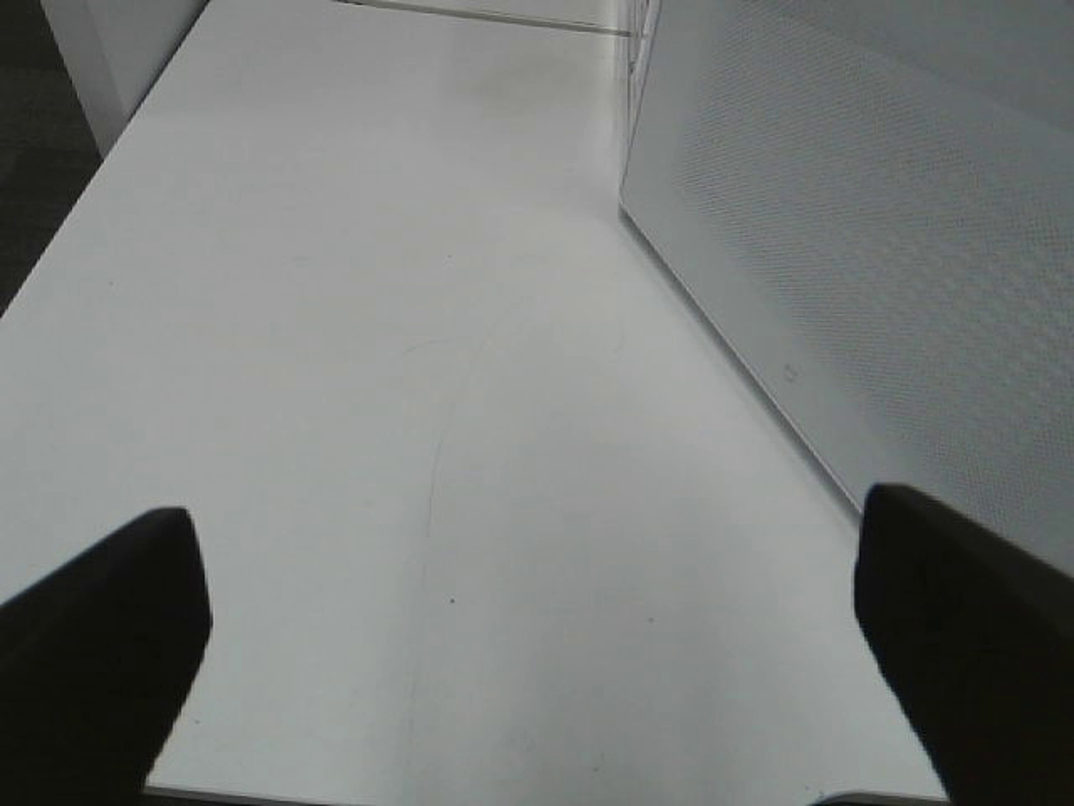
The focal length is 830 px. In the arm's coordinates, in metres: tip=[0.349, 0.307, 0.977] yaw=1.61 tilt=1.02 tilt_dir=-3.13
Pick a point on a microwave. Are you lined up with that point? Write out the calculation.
Microwave: pixel (873, 254)
Where the gripper would land if lowered vertically: below the picture
Gap right in the picture ~ 0.155 m
Gap up in the picture ~ 0.206 m
Picture right, in the arm's axes = (cos(yaw), sin(yaw)) = (cos(1.61), sin(1.61)) = (-0.039, 0.999)
Picture up, in the arm's axes = (-sin(yaw), cos(yaw)) = (-0.999, -0.039)
Move = gap right * picture right + gap up * picture up = 0.155 * (-0.039, 0.999) + 0.206 * (-0.999, -0.039) = (-0.212, 0.147) m
New position = tip + move = (0.349, 0.307) + (-0.212, 0.147) = (0.137, 0.454) m
Distance to move = sqrt((-0.212)**2 + 0.147**2) = 0.258 m
Lined up (within 0.02 m)? 0.258 >= 0.02, so no
